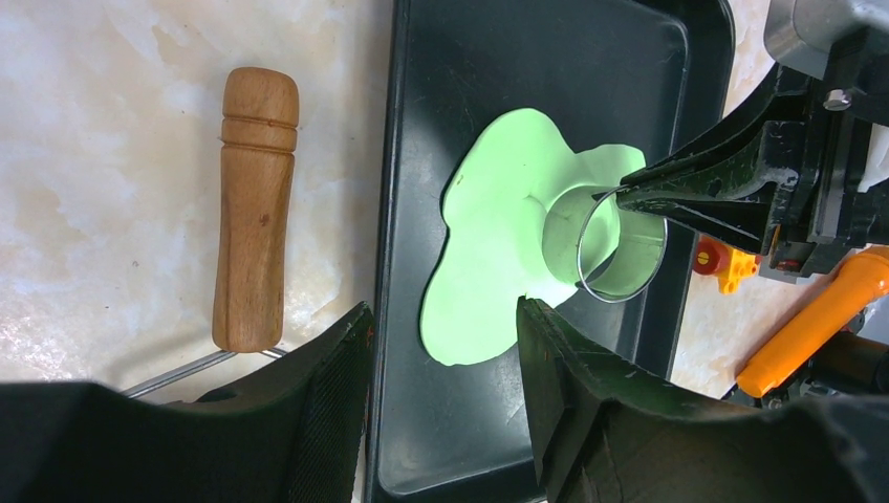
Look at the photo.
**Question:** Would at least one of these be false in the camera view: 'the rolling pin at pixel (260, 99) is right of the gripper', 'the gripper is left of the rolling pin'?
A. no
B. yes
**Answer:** B

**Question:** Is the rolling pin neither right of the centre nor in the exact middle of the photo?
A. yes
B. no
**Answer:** A

